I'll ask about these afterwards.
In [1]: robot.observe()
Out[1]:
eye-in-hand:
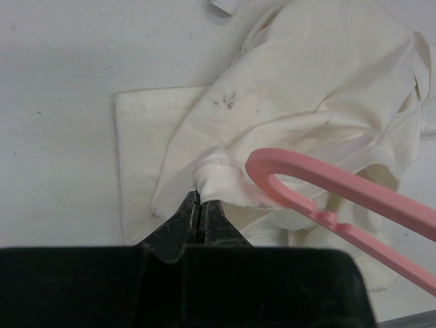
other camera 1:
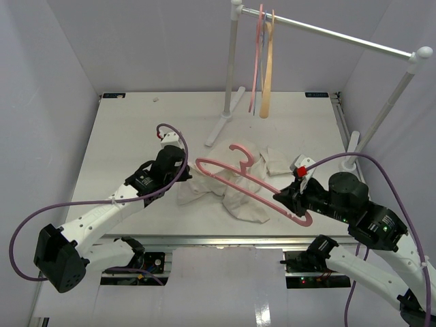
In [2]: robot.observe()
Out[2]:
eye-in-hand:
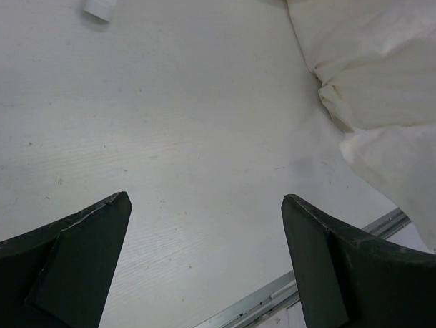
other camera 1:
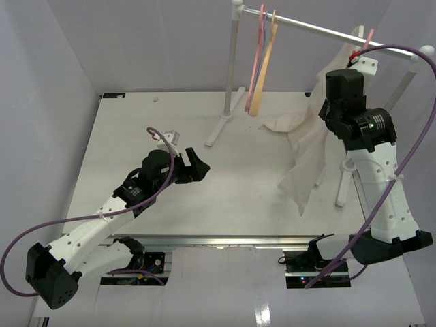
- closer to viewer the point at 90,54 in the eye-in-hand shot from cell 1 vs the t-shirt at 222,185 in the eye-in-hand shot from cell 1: The t-shirt at 222,185 in the eye-in-hand shot from cell 1.
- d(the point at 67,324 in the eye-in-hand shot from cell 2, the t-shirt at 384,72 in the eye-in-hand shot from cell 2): 18.8 inches.
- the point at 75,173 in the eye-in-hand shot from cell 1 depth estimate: 10.5 inches.
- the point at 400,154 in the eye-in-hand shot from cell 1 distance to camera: 12.7 inches.
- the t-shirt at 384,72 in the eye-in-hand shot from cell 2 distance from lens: 16.3 inches.
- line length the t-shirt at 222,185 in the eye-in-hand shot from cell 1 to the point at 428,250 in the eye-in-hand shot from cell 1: 15.3 inches.
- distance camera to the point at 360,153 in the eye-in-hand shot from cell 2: 14.7 inches.
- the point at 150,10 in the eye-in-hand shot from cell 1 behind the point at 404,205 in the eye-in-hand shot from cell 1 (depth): 7.5 inches.
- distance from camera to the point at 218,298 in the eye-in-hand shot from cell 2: 14.0 inches.
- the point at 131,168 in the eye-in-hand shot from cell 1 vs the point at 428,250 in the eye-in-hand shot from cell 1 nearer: The point at 131,168 in the eye-in-hand shot from cell 1.
